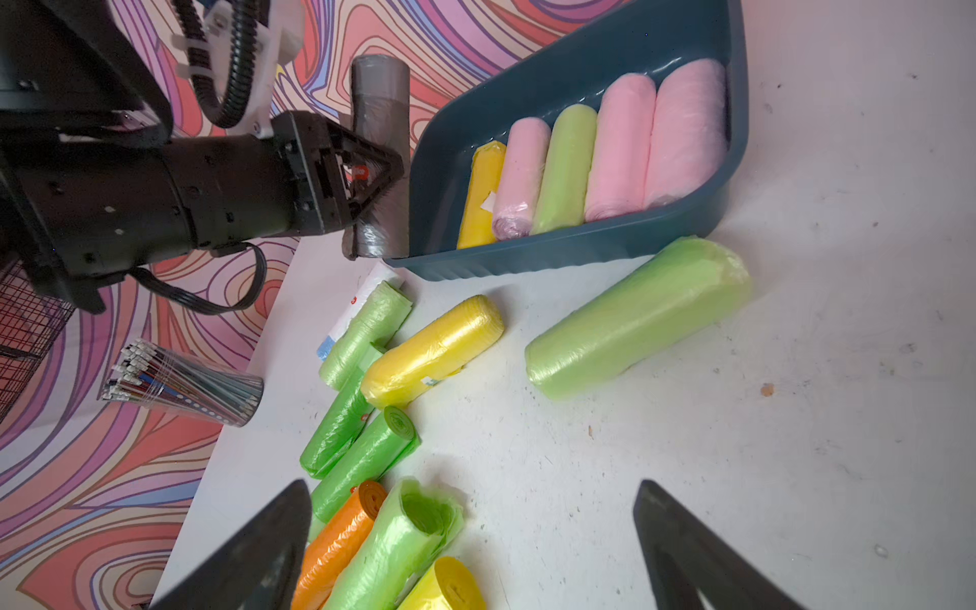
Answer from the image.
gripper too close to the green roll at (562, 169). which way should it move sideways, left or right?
Left
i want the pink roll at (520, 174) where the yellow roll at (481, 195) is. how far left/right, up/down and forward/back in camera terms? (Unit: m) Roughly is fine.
Left: 0.04 metres, down: 0.01 metres, forward: 0.04 metres
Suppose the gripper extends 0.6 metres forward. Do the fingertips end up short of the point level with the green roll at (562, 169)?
No
